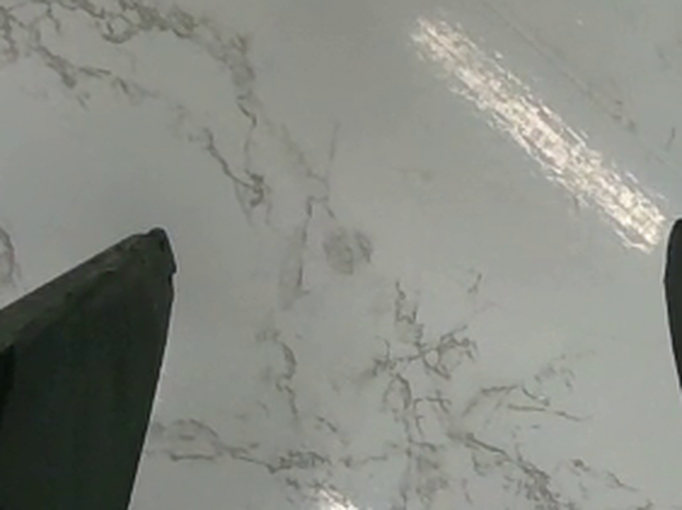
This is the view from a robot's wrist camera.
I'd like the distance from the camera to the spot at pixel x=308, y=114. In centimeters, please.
Roughly 26.0cm.
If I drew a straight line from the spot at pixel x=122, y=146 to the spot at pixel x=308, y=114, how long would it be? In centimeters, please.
Roughly 5.0cm.
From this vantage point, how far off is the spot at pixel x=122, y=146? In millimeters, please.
Roughly 255mm.
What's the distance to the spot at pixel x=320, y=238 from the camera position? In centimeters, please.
Roughly 26.4cm.
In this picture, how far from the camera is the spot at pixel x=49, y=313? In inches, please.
Roughly 4.3in.
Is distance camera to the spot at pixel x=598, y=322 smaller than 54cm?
Yes.
